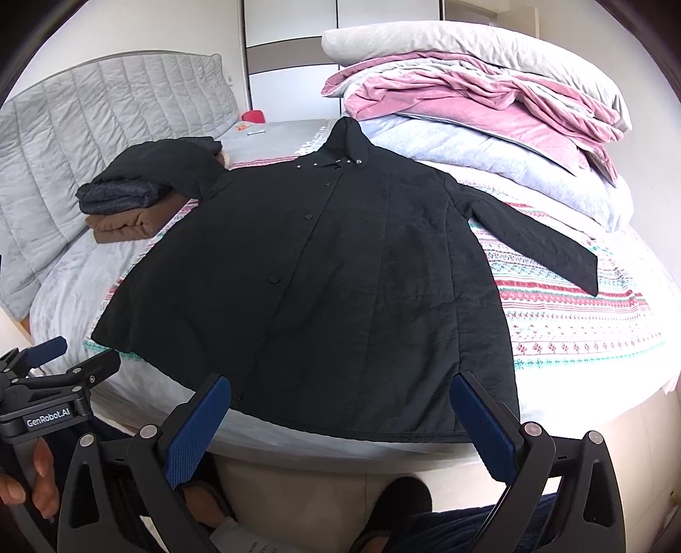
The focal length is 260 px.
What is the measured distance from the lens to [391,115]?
69.9 centimetres

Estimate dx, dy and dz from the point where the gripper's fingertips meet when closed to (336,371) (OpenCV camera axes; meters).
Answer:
(-0.008, 0.052, 0.170)

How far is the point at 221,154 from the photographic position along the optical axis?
0.751 metres

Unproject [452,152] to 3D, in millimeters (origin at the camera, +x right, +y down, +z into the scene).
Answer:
(336, -438, 662)

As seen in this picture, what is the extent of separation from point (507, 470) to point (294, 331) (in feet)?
0.996

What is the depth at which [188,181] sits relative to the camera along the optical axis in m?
0.570

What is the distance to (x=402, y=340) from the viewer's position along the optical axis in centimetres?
32.6

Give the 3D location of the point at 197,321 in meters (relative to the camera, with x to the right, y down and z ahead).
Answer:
(-0.209, 0.037, 0.337)

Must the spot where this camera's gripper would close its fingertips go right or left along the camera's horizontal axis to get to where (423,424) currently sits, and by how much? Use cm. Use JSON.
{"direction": "right", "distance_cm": 8.7}

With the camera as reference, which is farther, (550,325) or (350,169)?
(350,169)

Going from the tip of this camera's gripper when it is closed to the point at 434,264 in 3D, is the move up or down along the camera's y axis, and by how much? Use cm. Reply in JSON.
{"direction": "up", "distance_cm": 8.9}

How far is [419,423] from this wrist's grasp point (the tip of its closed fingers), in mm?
182

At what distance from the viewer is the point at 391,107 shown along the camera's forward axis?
0.650m

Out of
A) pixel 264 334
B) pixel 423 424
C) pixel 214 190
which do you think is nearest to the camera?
pixel 423 424

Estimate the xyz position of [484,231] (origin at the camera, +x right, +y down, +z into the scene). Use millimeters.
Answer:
(321, -145, 519)

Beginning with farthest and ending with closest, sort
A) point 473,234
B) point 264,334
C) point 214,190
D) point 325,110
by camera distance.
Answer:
point 325,110 → point 214,190 → point 473,234 → point 264,334

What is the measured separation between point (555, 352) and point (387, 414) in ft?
0.957

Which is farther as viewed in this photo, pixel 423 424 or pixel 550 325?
pixel 550 325

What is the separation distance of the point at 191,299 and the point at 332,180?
0.478 meters

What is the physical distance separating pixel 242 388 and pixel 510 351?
35.2 centimetres

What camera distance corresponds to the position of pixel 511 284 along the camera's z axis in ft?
1.335

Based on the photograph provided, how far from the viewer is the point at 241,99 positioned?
68.72 inches

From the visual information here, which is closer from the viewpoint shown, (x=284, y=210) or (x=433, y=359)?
(x=433, y=359)

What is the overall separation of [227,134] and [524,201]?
1.682 metres

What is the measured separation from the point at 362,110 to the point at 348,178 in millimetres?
270

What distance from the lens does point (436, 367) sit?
298mm

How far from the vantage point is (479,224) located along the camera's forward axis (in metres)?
0.540
